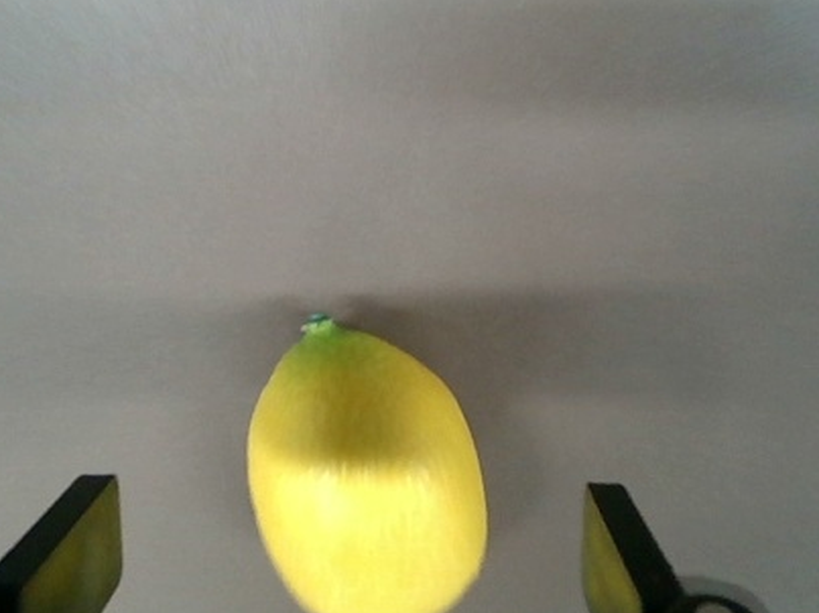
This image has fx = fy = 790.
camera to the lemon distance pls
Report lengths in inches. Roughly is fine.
7 in
